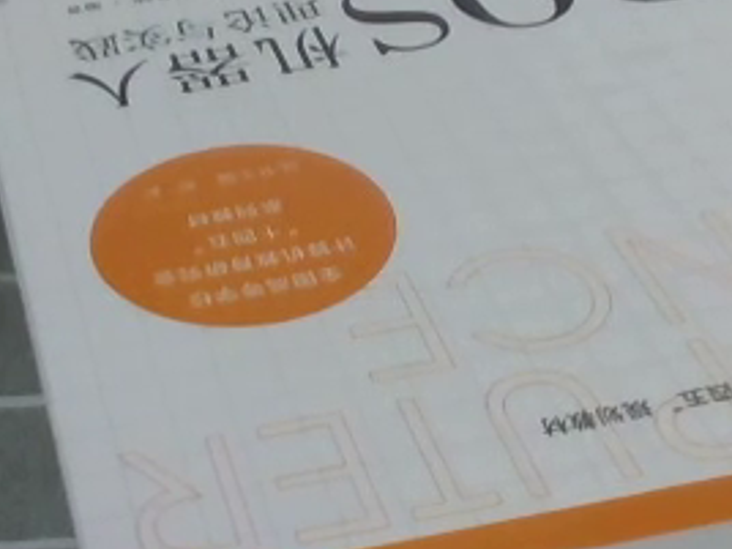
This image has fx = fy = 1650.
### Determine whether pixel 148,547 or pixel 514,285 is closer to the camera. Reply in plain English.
Pixel 148,547 is closest.

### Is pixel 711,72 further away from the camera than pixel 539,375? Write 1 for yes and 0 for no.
1

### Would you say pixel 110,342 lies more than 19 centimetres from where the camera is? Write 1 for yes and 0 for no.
1

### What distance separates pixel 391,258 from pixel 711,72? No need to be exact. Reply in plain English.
It comes to 8 centimetres.

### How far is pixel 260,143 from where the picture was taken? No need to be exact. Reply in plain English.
It's roughly 30 centimetres from the lens.

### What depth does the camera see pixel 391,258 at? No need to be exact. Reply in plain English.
I'd say 27 centimetres.

